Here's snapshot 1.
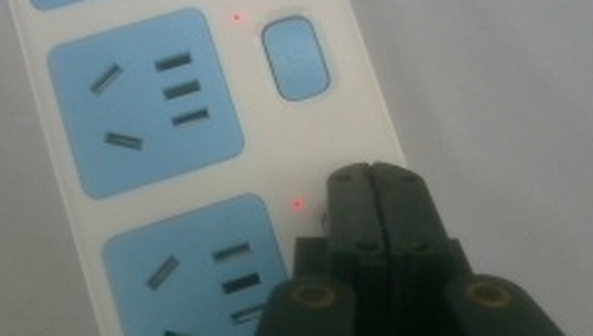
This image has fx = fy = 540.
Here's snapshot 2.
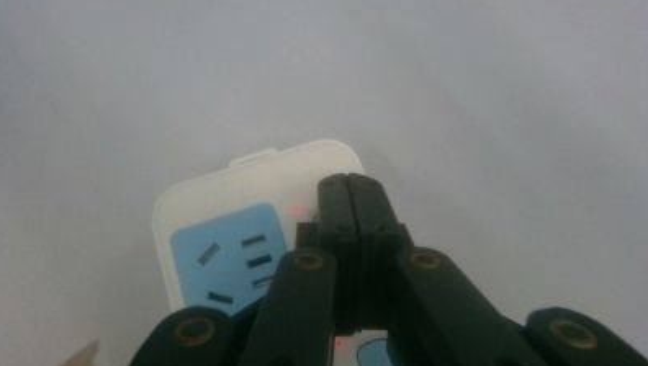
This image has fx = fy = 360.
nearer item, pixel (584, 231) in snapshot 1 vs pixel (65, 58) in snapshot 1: pixel (65, 58) in snapshot 1
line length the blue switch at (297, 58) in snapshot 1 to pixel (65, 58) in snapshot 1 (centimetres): 4.9
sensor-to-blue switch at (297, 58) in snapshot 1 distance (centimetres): 11.7
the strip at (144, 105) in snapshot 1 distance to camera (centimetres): 11.5
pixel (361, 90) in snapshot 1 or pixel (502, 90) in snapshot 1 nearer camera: pixel (361, 90) in snapshot 1
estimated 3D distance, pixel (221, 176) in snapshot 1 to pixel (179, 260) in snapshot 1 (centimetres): 1.9
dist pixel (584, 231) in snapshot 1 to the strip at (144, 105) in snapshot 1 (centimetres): 11.8
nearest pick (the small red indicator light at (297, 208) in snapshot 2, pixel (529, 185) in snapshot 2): small red indicator light at (297, 208) in snapshot 2
